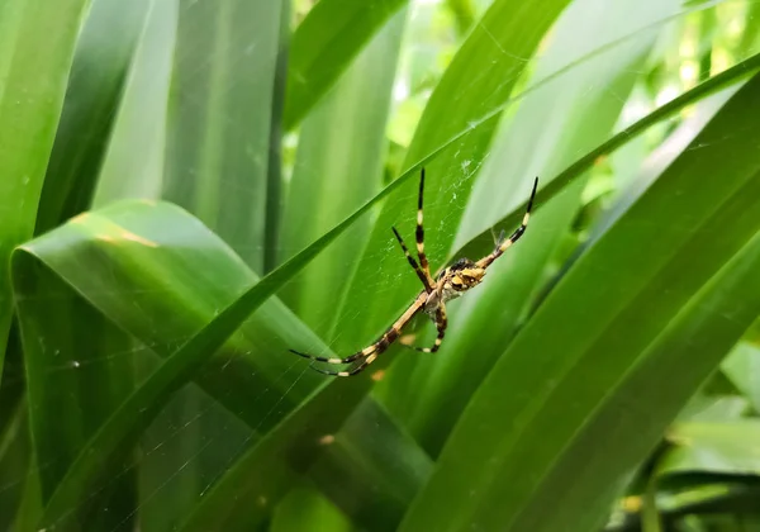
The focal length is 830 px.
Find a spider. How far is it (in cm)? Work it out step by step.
Position in the image: (428, 295)
Opposite edges: (324, 374), (537, 184)
Size in pixels = sqrt((537 - 324)^2 + (374 - 184)^2) = 285 px
Physical size ≈ 5.0 cm
Depth = focal length * physical size / size in pixels = 830 * 5.0 / 285 = 14.6 cm
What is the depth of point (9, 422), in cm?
12.4
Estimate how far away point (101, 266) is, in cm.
10.5
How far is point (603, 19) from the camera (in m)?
0.129
